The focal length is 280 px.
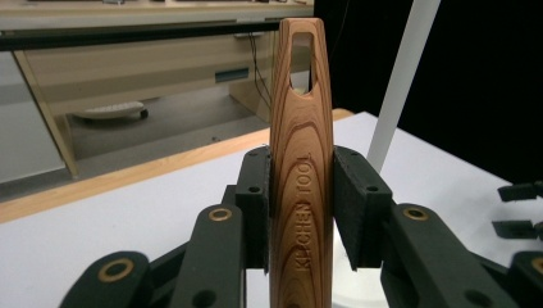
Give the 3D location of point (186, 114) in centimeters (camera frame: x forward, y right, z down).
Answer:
(206.4, -63.4, -29.2)

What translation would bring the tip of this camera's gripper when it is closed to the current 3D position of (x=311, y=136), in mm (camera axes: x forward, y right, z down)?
(-19, 4, -13)

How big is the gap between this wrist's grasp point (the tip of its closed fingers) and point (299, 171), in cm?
2.0

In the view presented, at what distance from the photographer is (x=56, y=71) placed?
1202 millimetres

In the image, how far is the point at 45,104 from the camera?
1226 mm

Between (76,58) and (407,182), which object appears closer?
(407,182)

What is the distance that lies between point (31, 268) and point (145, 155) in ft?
4.575

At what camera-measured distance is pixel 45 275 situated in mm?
313

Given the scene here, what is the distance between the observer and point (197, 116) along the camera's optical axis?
206.2 cm

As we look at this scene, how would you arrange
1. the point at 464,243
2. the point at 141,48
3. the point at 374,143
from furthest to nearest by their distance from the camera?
the point at 141,48 > the point at 464,243 > the point at 374,143

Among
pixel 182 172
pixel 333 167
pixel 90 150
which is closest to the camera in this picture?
pixel 333 167

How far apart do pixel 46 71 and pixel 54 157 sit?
41.5 cm

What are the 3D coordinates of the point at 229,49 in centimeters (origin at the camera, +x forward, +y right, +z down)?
(156.9, -23.7, -59.2)

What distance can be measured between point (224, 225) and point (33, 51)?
1500mm

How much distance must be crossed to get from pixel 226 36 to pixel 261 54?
25.6cm

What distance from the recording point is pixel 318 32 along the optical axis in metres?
0.101

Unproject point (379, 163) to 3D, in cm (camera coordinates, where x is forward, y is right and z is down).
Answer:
(31.8, 12.4, 1.1)

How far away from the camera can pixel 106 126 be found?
73.45 inches

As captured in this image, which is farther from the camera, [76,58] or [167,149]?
[167,149]

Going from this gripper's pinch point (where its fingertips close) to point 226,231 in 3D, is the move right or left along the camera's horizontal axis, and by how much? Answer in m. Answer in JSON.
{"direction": "left", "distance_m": 0.020}

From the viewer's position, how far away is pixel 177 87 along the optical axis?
4.989 ft

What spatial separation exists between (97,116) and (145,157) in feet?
1.638

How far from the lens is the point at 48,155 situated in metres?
1.328

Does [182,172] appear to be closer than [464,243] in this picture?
No

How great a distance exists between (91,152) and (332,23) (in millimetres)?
1516

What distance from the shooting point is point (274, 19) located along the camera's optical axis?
5.218ft

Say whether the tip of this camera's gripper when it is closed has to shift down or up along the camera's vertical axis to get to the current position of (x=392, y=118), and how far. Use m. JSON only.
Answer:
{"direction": "up", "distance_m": 0.044}
